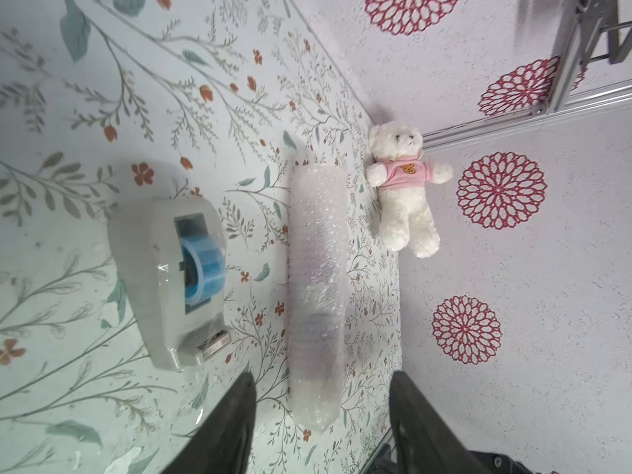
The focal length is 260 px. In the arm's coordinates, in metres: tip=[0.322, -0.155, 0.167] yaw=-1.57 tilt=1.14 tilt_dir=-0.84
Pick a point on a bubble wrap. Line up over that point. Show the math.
Bubble wrap: pixel (320, 200)
Going straight down, the gripper lands at: (125, 341)
Offset right in the picture ≈ 0.168 m
Offset up in the picture ≈ 0.129 m
Picture right, in the arm's axes = (cos(yaw), sin(yaw)) = (cos(-1.57), sin(-1.57)) = (0.001, -1.000)
Picture up, in the arm's axes = (-sin(yaw), cos(yaw)) = (1.000, 0.001)
Move = offset right * picture right + offset up * picture up = 0.168 * (0.001, -1.000) + 0.129 * (1.000, 0.001) = (0.129, -0.168) m
Target = tip + move = (0.322, -0.155) + (0.129, -0.168) = (0.451, -0.323) m
Distance to move = sqrt(0.129^2 + (-0.168)^2) = 0.212 m
Lined up to begin with (within 0.02 m)? 0.212 >= 0.02, so no
